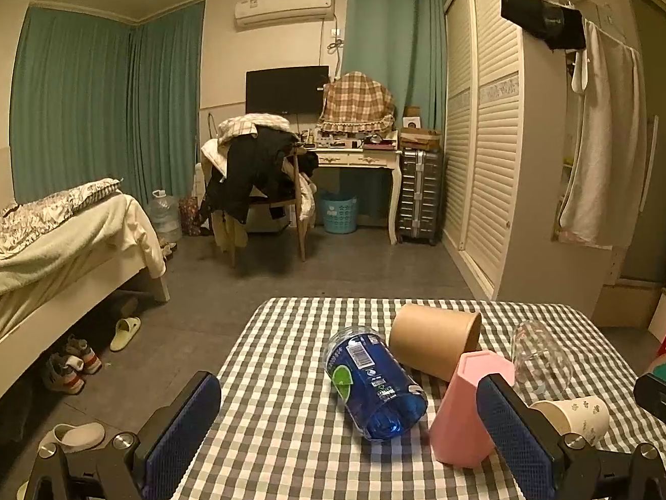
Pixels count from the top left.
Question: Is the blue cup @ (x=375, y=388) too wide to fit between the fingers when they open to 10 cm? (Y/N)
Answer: N.

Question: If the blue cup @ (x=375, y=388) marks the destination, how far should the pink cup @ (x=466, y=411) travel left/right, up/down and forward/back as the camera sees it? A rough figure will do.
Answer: Left by 7 cm, then up by 1 cm, then forward by 4 cm.

